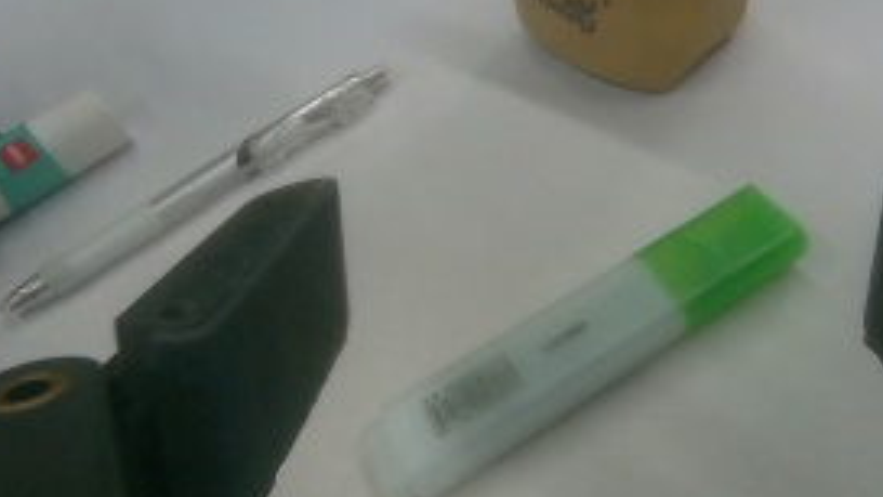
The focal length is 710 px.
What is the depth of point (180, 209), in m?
0.238
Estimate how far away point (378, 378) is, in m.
0.191
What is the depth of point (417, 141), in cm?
25.1
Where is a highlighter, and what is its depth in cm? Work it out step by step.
Location: (501, 394)
Edge pixels: (371, 478), (782, 212)
Apparent size = sqrt((782 - 371)**2 + (478 - 212)**2) = 490 px
True size ~ 12.1 cm
Depth = focal length * true size / apparent size = 710 * 12.1 / 490 = 17.5 cm
